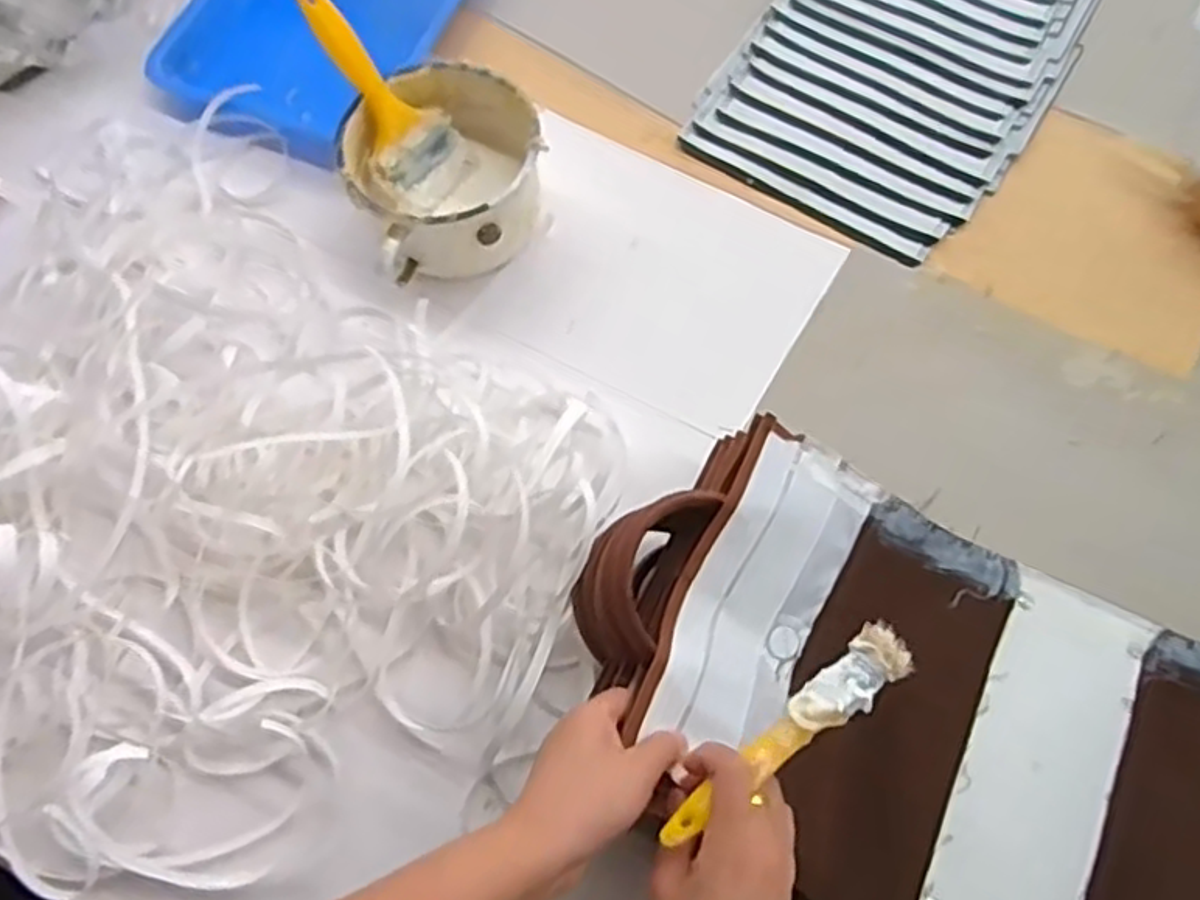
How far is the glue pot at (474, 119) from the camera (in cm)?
71.0
